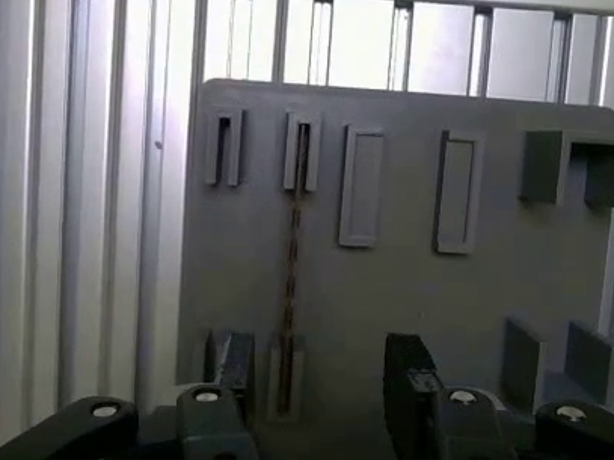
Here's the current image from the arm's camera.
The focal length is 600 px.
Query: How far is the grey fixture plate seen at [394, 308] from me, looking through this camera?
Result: About 30.0 centimetres.
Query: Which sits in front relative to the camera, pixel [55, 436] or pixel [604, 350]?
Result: Pixel [55, 436].
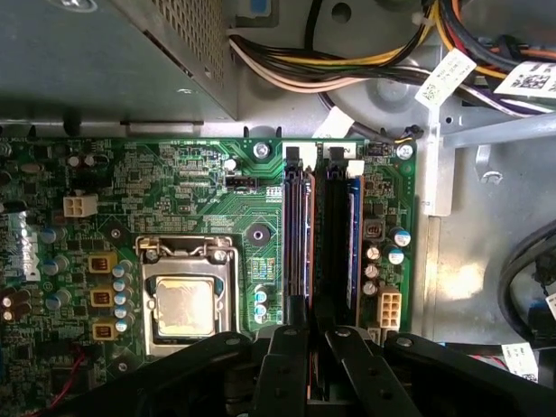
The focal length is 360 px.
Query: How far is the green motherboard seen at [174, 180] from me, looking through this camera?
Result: About 18.4 centimetres.
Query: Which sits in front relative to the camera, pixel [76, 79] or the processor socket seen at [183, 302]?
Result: Pixel [76, 79].
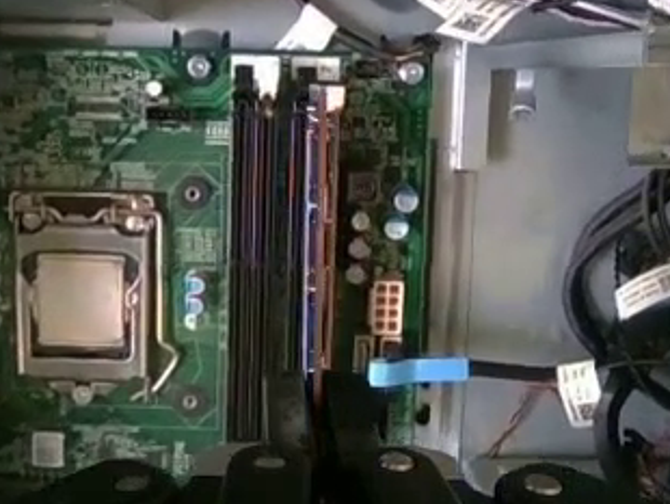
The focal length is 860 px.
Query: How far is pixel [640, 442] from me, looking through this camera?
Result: About 28.4 centimetres.
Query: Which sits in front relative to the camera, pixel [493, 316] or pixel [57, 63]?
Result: Pixel [57, 63].
